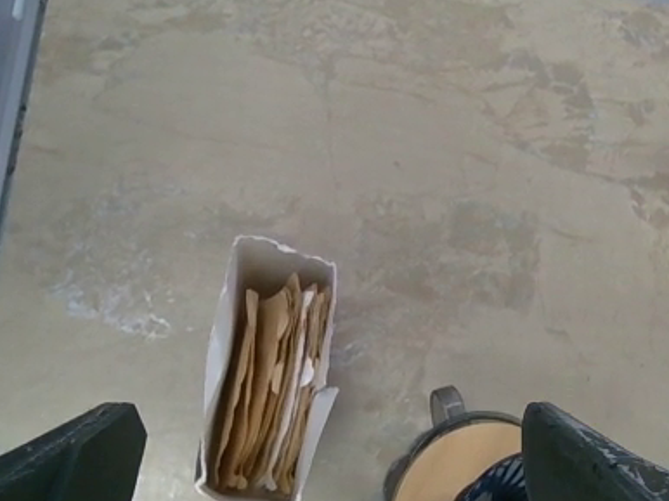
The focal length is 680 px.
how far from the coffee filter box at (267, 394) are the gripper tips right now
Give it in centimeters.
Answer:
roughly 23.1cm
